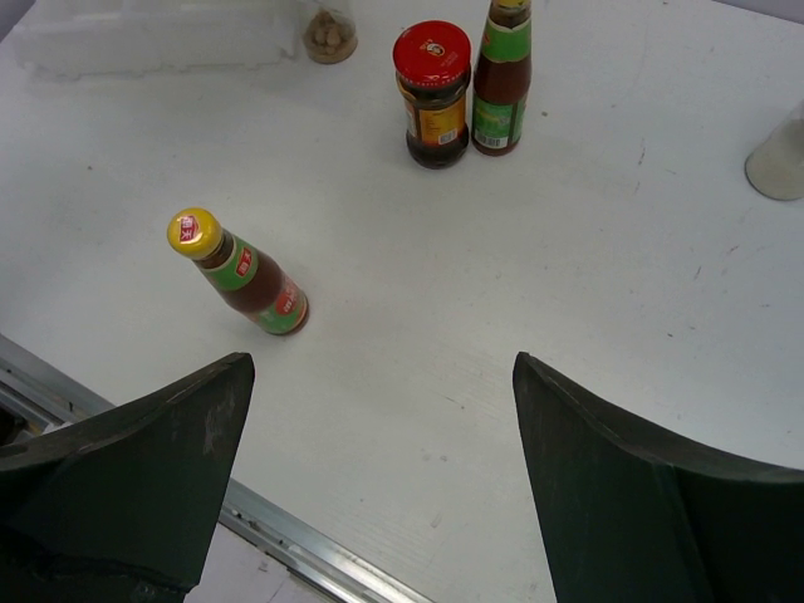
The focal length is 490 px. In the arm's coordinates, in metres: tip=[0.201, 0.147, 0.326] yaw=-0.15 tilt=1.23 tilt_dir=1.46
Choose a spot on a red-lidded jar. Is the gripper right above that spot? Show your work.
Red-lidded jar: at (434, 50)
Spot straight below the gripper: (436, 443)
Gap right in the image ≈ 0.012 m
Gap up in the image ≈ 0.305 m
Image right, in the arm's axes = (cos(yaw), sin(yaw)) = (cos(-0.15), sin(-0.15)) = (0.989, -0.149)
Image up, in the arm's axes = (-sin(yaw), cos(yaw)) = (0.149, 0.989)
Move = gap right * image right + gap up * image up = 0.012 * (0.989, -0.149) + 0.305 * (0.149, 0.989) = (0.057, 0.300) m
Target = tip + move = (0.201, 0.147) + (0.057, 0.300) = (0.258, 0.447) m
Length of the move = sqrt(0.057^2 + 0.300^2) = 0.305 m
Lined up (within 0.02 m)? 0.305 >= 0.02, so no
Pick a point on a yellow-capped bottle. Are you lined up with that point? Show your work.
Yellow-capped bottle: at (253, 283)
Spot straight below the gripper: (436, 443)
Gap right in the image ≈ -0.132 m
Gap up in the image ≈ 0.111 m
Image right, in the arm's axes = (cos(yaw), sin(yaw)) = (cos(-0.15), sin(-0.15)) = (0.989, -0.149)
Image up, in the arm's axes = (-sin(yaw), cos(yaw)) = (0.149, 0.989)
Move = gap right * image right + gap up * image up = -0.132 * (0.989, -0.149) + 0.111 * (0.149, 0.989) = (-0.114, 0.129) m
Target = tip + move = (0.201, 0.147) + (-0.114, 0.129) = (0.087, 0.276) m
Length of the move = sqrt((-0.114)^2 + 0.129^2) = 0.172 m
Lined up (within 0.02 m)? 0.172 >= 0.02, so no
